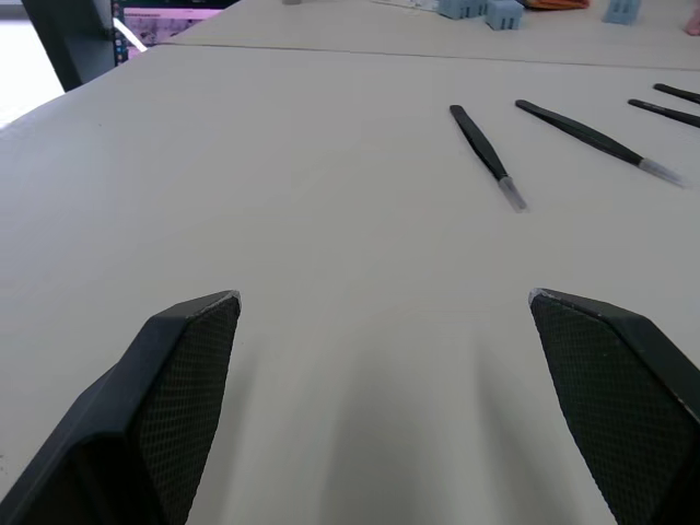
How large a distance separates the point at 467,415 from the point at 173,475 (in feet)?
0.271

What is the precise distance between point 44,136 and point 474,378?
283mm

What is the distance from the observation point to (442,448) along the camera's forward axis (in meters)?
0.114

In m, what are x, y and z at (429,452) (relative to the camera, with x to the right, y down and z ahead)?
(0.021, 0.051, 0.114)

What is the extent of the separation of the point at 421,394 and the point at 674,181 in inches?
6.65

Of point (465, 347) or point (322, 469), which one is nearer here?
point (322, 469)

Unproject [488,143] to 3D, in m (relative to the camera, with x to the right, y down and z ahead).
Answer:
(0.072, -0.061, 0.226)

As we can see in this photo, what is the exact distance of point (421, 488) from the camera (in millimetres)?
107

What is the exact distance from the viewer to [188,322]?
74 mm

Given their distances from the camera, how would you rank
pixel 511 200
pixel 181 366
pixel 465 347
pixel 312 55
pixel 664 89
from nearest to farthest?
1. pixel 181 366
2. pixel 465 347
3. pixel 511 200
4. pixel 664 89
5. pixel 312 55

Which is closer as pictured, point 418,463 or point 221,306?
point 221,306

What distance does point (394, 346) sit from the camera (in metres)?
0.138

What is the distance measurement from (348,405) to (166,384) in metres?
0.070

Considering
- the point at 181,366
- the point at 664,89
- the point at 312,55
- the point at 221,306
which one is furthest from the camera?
the point at 312,55

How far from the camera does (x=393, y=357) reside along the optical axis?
0.443 ft

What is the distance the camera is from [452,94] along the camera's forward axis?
0.281 meters

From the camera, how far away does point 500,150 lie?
0.226 metres

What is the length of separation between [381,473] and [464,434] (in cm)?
2.5

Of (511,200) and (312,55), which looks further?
(312,55)

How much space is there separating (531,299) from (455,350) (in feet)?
0.129

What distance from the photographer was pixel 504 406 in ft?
0.400

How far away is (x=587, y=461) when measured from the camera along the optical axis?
3.08 inches

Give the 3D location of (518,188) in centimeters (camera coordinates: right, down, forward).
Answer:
(7.9, -3.3, 20.1)
